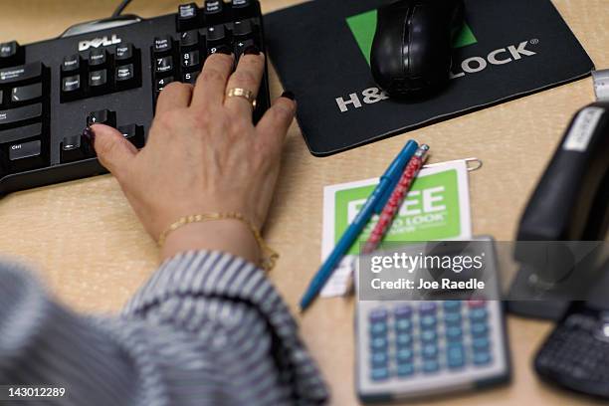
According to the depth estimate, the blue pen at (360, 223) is 806 millimetres from the camera.
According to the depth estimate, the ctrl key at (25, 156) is 888 millimetres from the camera.
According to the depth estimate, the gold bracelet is 806 millimetres from the camera.
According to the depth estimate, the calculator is 721 millimetres from the camera.
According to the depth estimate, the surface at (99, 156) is 879 millimetres from the camera.
